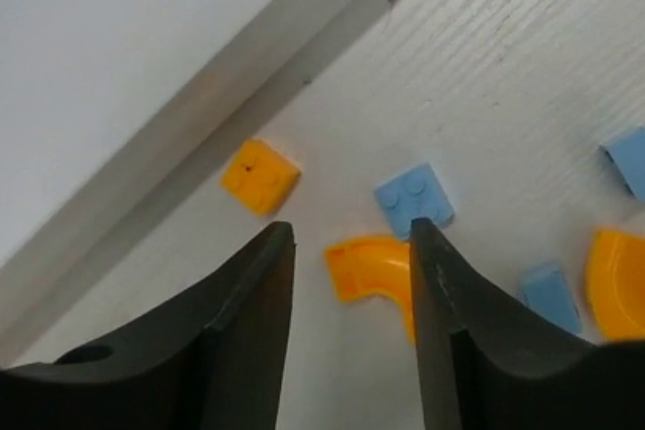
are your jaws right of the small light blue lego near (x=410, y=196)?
No.
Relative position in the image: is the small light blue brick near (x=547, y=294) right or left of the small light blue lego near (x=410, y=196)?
Right.
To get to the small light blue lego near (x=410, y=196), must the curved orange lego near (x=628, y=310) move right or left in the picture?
Left.
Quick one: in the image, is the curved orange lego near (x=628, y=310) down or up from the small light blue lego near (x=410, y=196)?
Down.
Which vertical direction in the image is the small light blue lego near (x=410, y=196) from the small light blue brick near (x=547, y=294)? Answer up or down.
Up.
